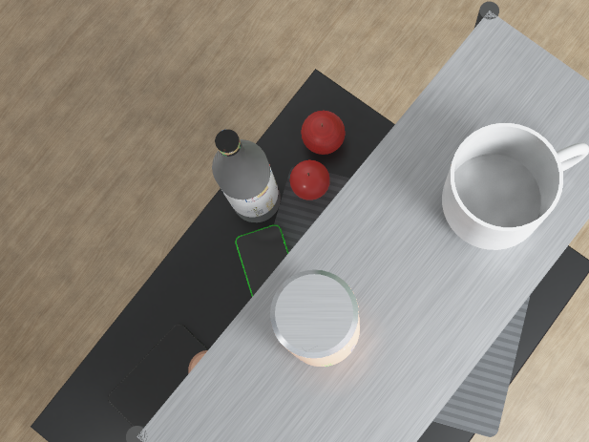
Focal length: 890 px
Question: distance from camera to the mug located at <504, 184>?
Answer: 78.8 centimetres.

Question: Is the bottle located at <245, 177> nearer to the point the photo was taken from than the can located at <316, 317>?
Answer: No.

Question: So how far away from us is point <487, 340> in this picture?
Answer: 76.5 centimetres.

Question: I need to know which is nearer the camera, point <48, 284> or point <567, 85>.
Answer: Point <567, 85>.

Question: How far off is point <532, 373> from whoever took this picture?
Answer: 219.1 centimetres.

Question: Camera-wise, point <399, 314> or point <191, 43>, which is closer?
Answer: Point <399, 314>.

